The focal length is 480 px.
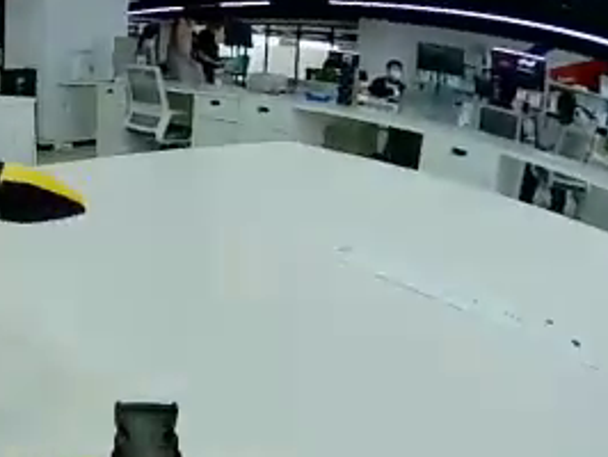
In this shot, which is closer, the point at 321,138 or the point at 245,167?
the point at 245,167

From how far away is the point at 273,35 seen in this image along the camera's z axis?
17.295ft

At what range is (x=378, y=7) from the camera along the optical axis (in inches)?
201.74

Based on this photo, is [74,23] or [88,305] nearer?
[88,305]

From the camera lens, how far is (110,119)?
360.4 cm

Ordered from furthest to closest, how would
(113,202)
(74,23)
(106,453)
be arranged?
1. (74,23)
2. (113,202)
3. (106,453)

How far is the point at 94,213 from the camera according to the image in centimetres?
45.6

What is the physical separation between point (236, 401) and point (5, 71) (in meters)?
5.16

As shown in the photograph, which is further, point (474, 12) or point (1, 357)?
point (474, 12)

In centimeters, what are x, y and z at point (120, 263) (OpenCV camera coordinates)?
(-14.1, 2.7, 34.9)

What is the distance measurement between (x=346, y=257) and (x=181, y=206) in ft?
0.65

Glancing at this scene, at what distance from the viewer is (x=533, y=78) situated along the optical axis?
3884mm

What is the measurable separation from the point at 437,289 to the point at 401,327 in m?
0.09

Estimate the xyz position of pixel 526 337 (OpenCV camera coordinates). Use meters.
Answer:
(0.177, 0.076, 0.336)

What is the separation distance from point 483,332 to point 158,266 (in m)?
0.25

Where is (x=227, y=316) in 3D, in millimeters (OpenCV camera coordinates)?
(-48, 56, 300)

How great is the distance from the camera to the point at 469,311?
36.5 cm

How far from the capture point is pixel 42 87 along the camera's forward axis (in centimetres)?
408.2

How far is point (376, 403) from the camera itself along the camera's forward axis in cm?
23.9

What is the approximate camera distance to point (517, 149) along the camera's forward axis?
2227 millimetres

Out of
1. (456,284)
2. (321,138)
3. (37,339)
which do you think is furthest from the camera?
(321,138)

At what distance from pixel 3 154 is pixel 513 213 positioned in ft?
6.53

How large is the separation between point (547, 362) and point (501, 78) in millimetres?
4360
